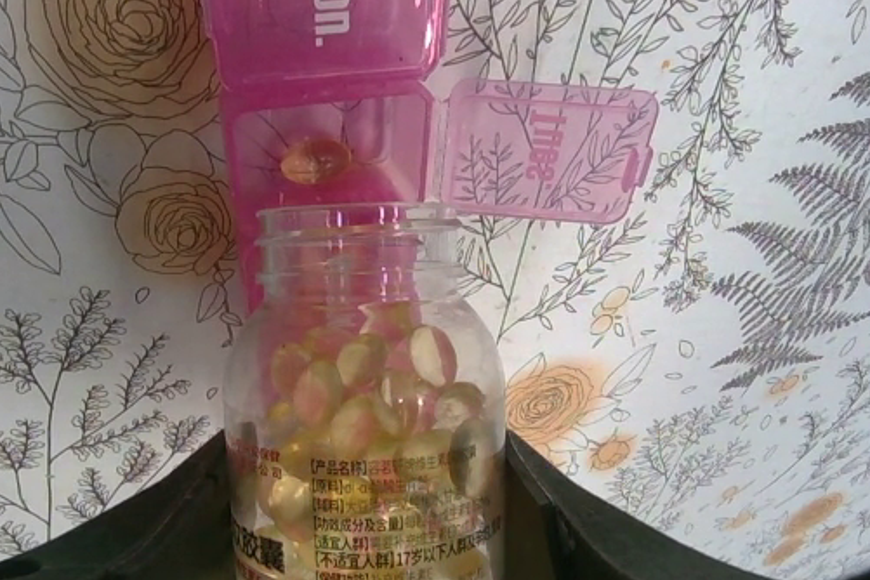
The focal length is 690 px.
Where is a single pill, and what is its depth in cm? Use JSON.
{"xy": [313, 158], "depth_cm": 12.3}
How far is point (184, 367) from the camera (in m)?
0.176
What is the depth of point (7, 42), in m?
0.116
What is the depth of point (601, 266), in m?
0.200
